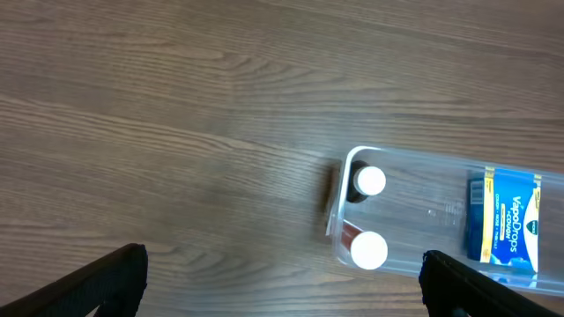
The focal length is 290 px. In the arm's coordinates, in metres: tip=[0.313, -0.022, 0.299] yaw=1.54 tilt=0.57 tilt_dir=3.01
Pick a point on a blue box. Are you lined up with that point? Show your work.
Blue box: at (509, 218)
Going straight down, the gripper lands at: (268, 206)
Error right in the picture ~ 0.313 m
Error up in the picture ~ -0.010 m
Picture right, in the arm's axes = (cos(yaw), sin(yaw)) = (cos(1.54), sin(1.54)) = (0.031, 1.000)
Picture up, in the arm's axes = (-sin(yaw), cos(yaw)) = (-1.000, 0.031)
Move = error right * picture right + error up * picture up = 0.313 * (0.031, 1.000) + (-0.010) * (-1.000, 0.031) = (0.020, 0.313) m
Goal = tip + move = (0.313, -0.022) + (0.020, 0.313) = (0.333, 0.291) m
Distance to move = sqrt(0.020**2 + 0.313**2) = 0.314 m
Lined up (within 0.02 m)? 0.314 >= 0.02, so no
